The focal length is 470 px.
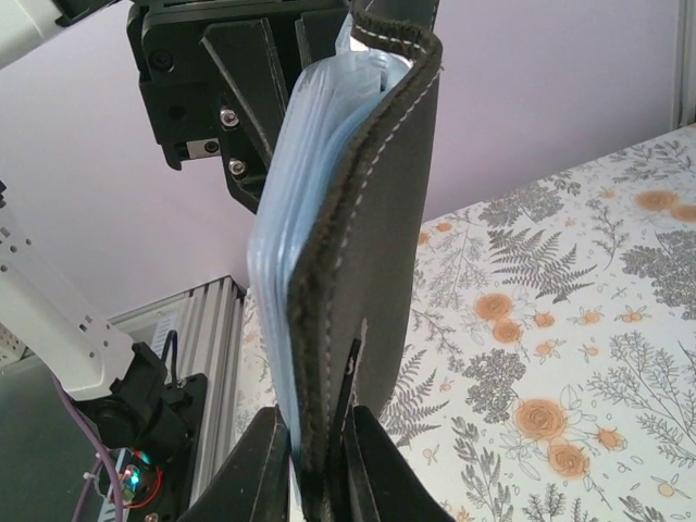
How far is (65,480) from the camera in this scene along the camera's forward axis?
555 mm

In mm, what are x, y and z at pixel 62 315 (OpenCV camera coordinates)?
(-251, 48, 389)

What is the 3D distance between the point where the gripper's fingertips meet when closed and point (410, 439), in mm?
389

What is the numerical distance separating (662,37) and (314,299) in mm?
752

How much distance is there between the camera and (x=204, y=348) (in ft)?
2.18

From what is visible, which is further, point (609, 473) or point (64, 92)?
point (64, 92)

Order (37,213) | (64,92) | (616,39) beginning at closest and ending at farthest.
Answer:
(64,92), (616,39), (37,213)

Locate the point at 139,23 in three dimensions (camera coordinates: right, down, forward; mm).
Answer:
(-69, -79, 149)

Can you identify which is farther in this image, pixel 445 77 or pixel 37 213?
pixel 37 213

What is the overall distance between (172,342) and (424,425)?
375mm

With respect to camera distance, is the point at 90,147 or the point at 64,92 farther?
the point at 90,147

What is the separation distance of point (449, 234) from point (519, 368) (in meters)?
0.24

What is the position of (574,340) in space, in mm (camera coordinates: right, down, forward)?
(222, 79, 476)

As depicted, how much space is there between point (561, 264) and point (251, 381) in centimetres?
39.8

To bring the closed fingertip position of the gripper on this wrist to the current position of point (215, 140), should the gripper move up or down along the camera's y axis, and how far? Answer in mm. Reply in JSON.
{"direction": "up", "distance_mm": 82}

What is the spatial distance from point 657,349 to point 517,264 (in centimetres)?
17.6

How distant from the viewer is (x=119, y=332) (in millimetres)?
449

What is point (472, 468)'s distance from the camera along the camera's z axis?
1.360 feet

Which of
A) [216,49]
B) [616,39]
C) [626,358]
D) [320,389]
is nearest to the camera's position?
[320,389]

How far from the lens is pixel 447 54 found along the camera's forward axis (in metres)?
0.61

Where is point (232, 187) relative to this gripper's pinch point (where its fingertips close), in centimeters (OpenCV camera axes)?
(-3.8, -6.2, 7.8)

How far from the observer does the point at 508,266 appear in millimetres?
580

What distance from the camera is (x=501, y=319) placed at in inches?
20.69

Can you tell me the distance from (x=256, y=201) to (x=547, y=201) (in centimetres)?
56.7

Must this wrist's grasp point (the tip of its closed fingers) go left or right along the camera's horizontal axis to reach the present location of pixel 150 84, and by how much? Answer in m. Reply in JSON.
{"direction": "left", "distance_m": 0.062}

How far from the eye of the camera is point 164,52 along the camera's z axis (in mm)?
147

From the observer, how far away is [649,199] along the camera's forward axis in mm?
584
